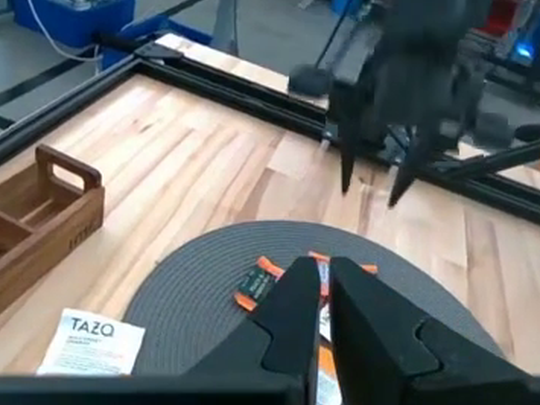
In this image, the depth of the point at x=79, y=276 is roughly 43.9 cm.
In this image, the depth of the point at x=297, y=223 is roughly 57.0 cm.
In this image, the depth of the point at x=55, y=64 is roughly 242.2 cm.
